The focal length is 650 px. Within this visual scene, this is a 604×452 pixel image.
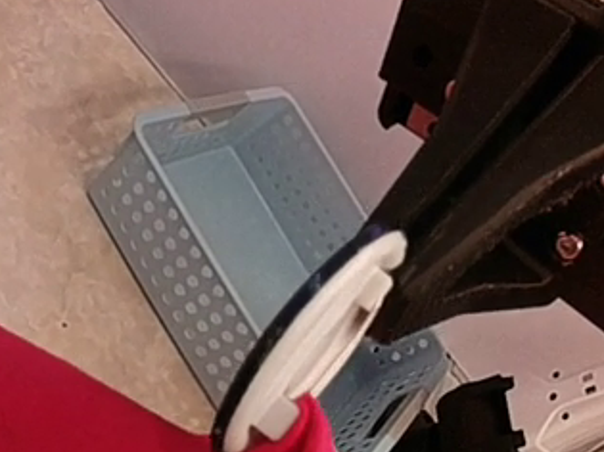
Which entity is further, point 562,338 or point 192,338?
point 562,338

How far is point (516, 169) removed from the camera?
112 mm

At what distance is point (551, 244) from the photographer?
14.7cm

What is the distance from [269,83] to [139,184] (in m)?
0.25

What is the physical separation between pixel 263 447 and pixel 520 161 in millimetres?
64

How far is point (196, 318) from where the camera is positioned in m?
0.46

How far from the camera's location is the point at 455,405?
1.693ft

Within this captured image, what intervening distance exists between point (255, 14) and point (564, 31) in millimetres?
536

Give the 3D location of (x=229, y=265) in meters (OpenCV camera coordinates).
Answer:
(-0.062, 0.033, 0.566)

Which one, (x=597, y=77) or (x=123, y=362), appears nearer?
(x=597, y=77)

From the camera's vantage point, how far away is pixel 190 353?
18.65 inches

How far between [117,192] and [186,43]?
25.9 centimetres

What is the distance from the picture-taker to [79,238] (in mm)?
464

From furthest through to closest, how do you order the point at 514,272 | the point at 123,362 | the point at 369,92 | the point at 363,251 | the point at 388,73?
1. the point at 369,92
2. the point at 123,362
3. the point at 388,73
4. the point at 514,272
5. the point at 363,251

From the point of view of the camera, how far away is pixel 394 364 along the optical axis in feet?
1.98

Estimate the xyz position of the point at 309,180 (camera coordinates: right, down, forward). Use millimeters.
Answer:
(7, -41, 612)

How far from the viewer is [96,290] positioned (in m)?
0.45

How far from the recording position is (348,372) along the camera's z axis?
1.980 ft

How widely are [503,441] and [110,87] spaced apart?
1.440 feet

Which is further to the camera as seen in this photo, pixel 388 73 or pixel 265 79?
pixel 265 79

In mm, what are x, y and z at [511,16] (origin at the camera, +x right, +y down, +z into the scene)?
(44, -44, 132)

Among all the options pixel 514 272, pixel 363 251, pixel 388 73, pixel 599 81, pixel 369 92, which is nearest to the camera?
pixel 363 251

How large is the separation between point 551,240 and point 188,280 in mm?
336
